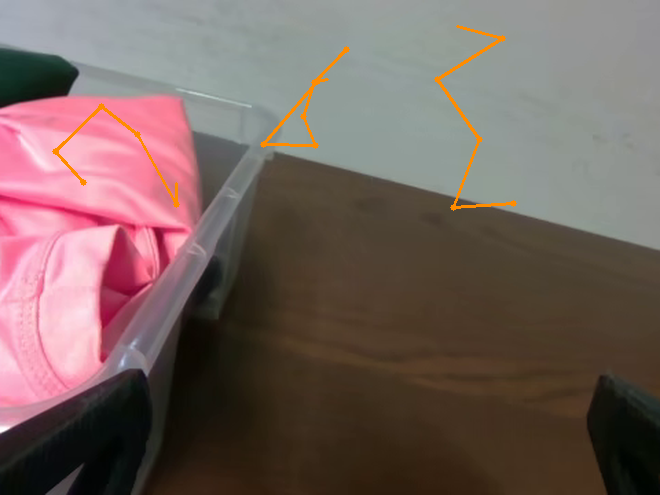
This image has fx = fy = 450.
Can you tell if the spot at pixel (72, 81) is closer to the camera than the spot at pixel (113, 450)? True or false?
False.
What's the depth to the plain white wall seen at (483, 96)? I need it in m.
Roughly 0.538 m.
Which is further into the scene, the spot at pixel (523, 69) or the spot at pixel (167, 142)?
The spot at pixel (523, 69).
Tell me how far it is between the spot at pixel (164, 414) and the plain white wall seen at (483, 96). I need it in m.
Roughly 0.486 m.
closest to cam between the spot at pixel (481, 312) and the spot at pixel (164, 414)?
The spot at pixel (164, 414).
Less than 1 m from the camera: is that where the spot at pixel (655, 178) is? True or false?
True.
